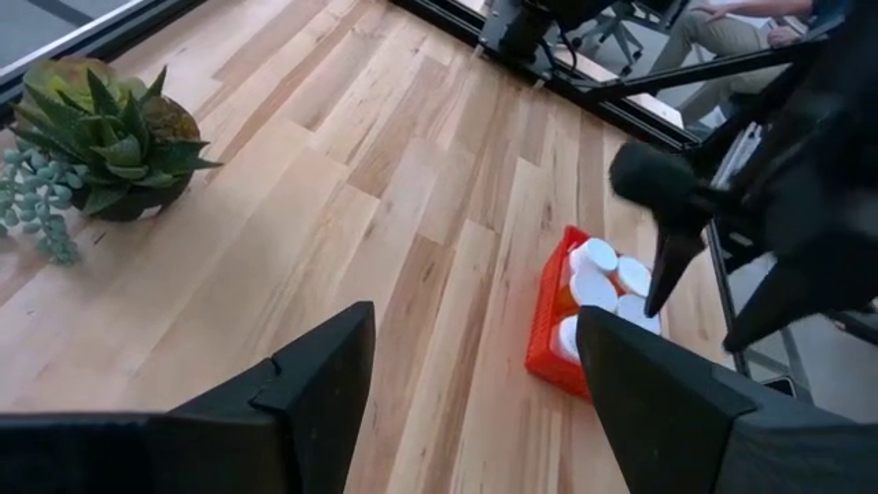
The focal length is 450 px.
Looking down the gripper's axis, the fingertips are behind the small potted plant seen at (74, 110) by 156 mm.
For alignment with the small potted plant, the direction of travel is left.
